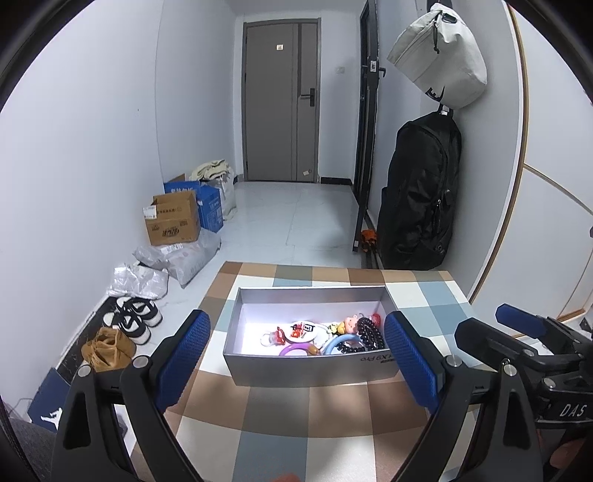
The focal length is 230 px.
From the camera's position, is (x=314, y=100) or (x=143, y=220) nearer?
(x=143, y=220)

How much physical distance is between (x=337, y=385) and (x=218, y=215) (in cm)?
135.9

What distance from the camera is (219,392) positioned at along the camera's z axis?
201 mm

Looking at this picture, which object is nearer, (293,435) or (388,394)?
(293,435)

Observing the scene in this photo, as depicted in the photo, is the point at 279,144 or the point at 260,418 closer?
the point at 260,418

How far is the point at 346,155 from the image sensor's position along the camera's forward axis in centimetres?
231.0

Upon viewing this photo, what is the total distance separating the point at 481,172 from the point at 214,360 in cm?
61.4

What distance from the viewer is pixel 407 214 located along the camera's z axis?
51.3 cm

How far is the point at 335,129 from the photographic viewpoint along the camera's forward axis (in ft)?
7.100

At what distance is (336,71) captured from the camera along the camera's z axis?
1.799 m

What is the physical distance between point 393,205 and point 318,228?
0.932m

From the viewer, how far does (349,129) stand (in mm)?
2149

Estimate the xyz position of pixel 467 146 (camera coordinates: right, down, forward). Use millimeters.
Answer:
(424, -261, 397)

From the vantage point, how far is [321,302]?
27.3 cm

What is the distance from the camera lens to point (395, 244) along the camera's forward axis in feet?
1.904

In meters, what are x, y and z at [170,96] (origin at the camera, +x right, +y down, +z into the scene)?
(-0.768, -0.956, 1.002)

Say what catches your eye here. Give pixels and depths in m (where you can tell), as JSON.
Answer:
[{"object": "white badge", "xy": [305, 329], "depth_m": 0.270}, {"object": "purple ring", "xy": [294, 347]}, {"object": "light bag", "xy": [440, 55]}, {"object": "black bead bracelet", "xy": [368, 332]}, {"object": "checked tablecloth", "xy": [281, 412], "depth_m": 0.187}, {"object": "grey open box", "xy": [237, 356], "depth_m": 0.180}]

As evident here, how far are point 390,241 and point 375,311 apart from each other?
0.370 metres
